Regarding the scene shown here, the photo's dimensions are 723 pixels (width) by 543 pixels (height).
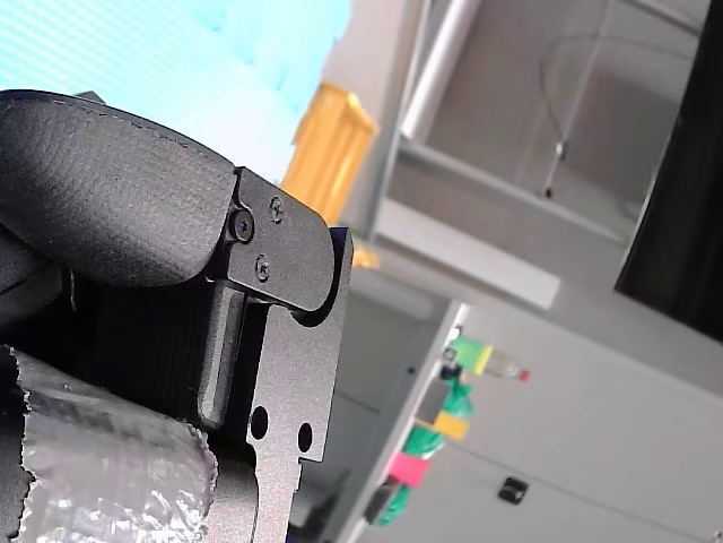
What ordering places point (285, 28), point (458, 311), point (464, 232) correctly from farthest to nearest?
1. point (464, 232)
2. point (458, 311)
3. point (285, 28)

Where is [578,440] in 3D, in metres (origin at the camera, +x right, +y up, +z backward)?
(0.492, -0.415, -1.478)

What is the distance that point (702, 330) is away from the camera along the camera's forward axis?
143.3 centimetres

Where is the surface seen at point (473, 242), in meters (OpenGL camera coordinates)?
(0.299, -0.033, -1.638)

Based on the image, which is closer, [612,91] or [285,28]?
[285,28]

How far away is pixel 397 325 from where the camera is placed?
126.4 centimetres

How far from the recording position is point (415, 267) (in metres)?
1.63

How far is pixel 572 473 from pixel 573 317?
12.52 inches

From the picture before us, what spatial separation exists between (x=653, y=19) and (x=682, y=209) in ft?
1.47

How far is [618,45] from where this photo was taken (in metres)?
1.63

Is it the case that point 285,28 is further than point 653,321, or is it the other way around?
point 653,321

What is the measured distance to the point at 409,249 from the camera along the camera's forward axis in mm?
1663

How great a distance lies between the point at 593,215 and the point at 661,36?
43.5cm

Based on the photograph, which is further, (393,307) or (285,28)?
(393,307)

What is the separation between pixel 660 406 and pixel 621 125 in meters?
0.59

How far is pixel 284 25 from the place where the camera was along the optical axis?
1.309 ft

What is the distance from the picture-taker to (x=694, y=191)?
1.44m

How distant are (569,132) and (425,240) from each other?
37.9cm

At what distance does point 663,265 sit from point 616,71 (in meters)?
0.44

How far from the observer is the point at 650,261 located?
1.47m

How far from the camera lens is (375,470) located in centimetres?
116.9

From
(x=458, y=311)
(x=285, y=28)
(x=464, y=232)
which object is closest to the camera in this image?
(x=285, y=28)

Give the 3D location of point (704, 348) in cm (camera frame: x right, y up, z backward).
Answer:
(77.7, -25.1, -149.1)
